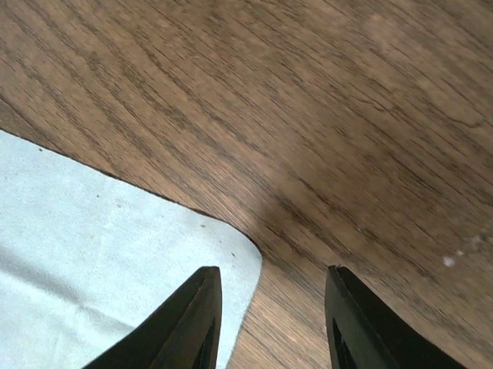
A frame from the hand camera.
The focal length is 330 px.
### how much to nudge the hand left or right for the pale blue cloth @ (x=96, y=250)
left: 69 mm

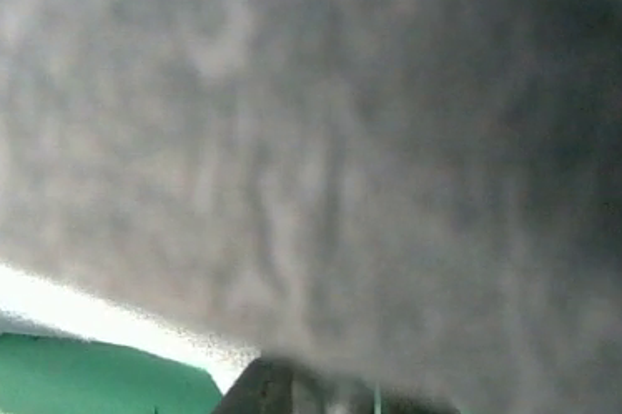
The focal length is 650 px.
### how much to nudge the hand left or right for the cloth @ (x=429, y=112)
right: 13 mm

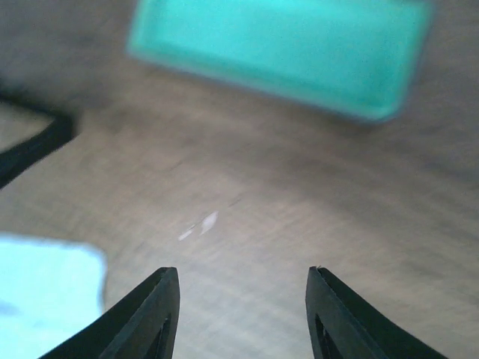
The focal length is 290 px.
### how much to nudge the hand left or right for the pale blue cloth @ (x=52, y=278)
left: 132 mm

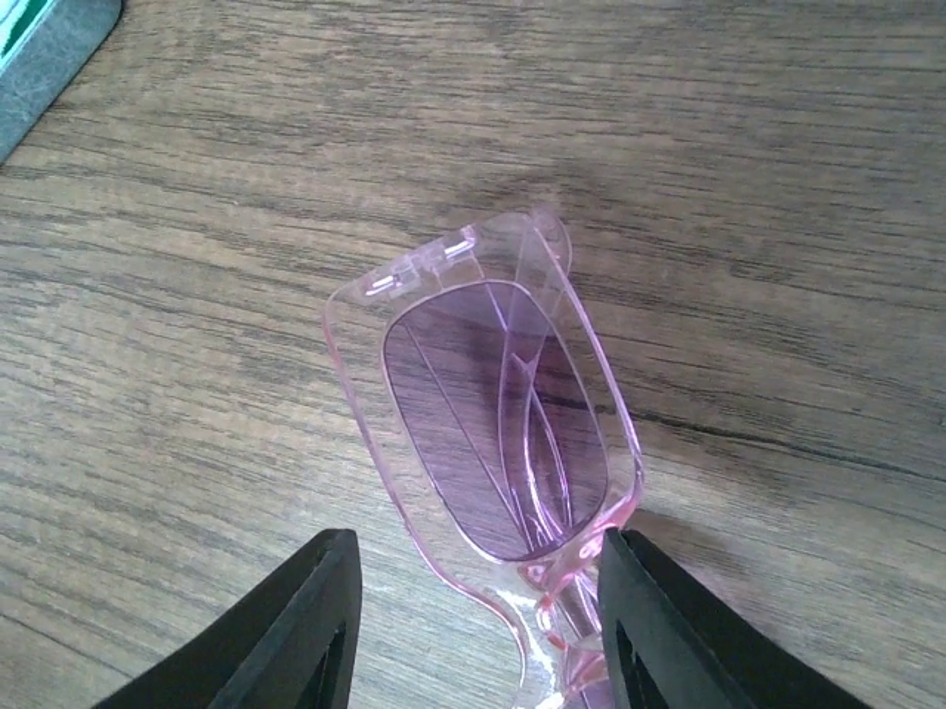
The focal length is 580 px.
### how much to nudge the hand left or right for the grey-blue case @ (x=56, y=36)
left: 106 mm

